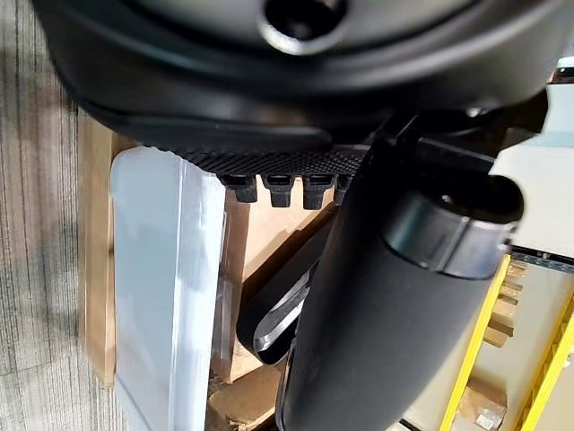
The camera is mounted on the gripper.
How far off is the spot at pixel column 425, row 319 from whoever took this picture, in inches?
2.4 inches or so.
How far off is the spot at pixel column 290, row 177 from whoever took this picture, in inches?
5.5 inches or so.
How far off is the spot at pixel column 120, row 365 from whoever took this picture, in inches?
16.5 inches or so.
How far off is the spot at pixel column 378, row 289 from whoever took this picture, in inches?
2.4 inches or so.
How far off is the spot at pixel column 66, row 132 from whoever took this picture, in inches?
18.1 inches or so.
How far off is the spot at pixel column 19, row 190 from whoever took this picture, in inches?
17.1 inches or so.
